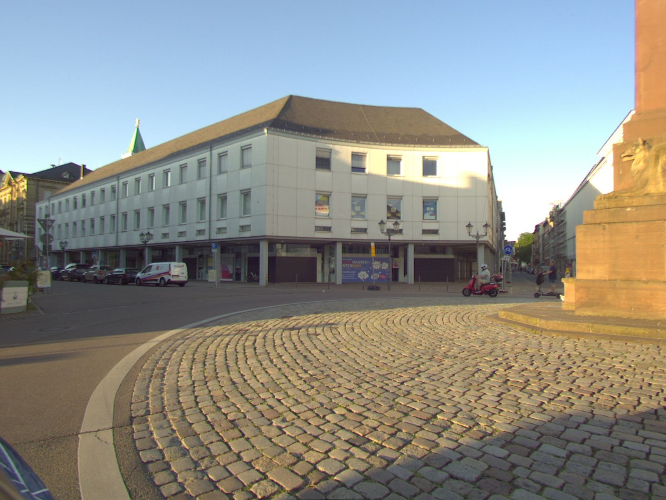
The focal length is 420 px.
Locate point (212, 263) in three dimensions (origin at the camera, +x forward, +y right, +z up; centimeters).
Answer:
(4097, -1190, -128)

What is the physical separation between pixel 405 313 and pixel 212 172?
1142 inches

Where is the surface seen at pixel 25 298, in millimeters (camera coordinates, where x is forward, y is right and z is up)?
(13595, -10005, -1534)

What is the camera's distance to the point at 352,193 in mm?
34441

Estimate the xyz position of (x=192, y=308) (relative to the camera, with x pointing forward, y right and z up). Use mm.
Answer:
(14042, -4713, -1903)

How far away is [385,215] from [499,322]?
2660cm

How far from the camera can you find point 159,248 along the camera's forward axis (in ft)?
148

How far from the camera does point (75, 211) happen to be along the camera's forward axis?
57.5m

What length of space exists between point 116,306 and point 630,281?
15.6 metres

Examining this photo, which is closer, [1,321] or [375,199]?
[1,321]

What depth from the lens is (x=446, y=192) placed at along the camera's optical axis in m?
35.7

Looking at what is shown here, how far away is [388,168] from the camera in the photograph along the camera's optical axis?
36.2 m

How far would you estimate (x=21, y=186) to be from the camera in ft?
259

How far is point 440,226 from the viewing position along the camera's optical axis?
35.6 meters

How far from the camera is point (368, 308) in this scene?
12.8m

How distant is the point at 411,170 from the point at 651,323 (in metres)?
29.8

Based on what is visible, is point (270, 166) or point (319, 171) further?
point (319, 171)

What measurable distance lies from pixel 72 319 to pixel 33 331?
2.32 meters

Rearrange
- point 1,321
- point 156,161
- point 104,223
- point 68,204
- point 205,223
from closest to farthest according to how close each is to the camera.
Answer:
point 1,321
point 205,223
point 156,161
point 104,223
point 68,204

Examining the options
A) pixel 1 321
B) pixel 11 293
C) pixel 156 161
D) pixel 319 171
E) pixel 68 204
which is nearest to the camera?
pixel 1 321

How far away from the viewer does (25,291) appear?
13541mm

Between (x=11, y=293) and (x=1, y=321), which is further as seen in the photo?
(x=11, y=293)

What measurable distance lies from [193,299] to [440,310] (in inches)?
452
